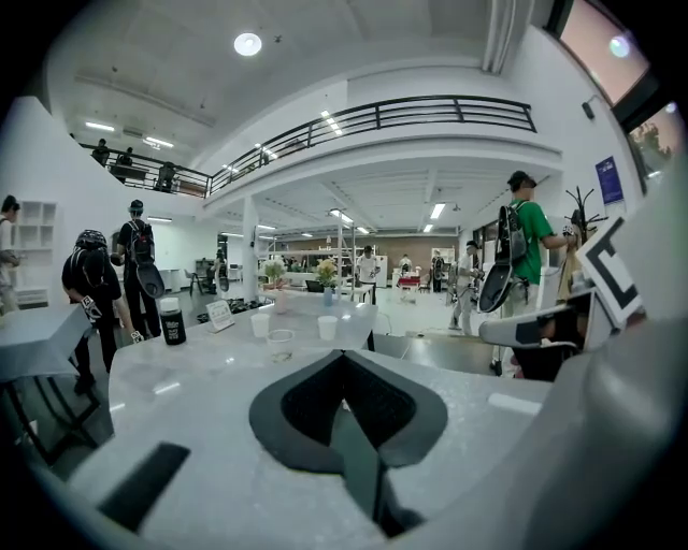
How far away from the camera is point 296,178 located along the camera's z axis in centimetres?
246.7

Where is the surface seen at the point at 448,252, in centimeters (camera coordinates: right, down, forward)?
(342.8, -55.9, 476.7)

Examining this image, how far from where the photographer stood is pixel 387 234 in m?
5.31

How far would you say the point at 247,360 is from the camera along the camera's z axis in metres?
0.40

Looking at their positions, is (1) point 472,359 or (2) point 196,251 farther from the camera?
(2) point 196,251

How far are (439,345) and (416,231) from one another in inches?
161.74

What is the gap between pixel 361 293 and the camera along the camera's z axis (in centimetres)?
295.3

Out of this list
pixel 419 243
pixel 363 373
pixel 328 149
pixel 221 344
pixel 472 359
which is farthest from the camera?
pixel 419 243

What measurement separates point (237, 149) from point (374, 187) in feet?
12.63

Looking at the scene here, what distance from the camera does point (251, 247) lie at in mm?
3022

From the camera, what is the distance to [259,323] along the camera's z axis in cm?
55.1

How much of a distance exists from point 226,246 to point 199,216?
1231mm

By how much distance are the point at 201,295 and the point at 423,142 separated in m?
5.80

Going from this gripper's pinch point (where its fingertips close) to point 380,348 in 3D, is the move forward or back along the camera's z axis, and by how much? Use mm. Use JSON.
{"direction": "forward", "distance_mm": 1755}

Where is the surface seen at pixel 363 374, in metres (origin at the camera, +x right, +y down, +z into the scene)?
(0.011, 0.058, 0.080)

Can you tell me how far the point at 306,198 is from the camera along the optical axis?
3813 millimetres

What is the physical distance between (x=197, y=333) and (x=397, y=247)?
5.52 m

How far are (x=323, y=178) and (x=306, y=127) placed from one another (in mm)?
1335

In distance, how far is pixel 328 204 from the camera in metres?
4.17

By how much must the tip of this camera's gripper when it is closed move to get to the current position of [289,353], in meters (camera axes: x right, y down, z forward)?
(-0.158, 0.179, 0.297)

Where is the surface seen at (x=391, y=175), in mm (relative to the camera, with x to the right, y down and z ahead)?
(893, -1769, 2723)

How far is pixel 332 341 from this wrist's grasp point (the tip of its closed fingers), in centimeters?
50.1

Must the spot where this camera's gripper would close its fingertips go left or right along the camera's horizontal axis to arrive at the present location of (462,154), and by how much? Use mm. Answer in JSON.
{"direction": "right", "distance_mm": 1482}

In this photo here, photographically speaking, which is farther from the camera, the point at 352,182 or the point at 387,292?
the point at 387,292

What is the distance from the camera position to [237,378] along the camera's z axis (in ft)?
1.04

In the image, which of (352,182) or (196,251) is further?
(196,251)

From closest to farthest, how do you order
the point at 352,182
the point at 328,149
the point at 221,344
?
the point at 221,344
the point at 328,149
the point at 352,182
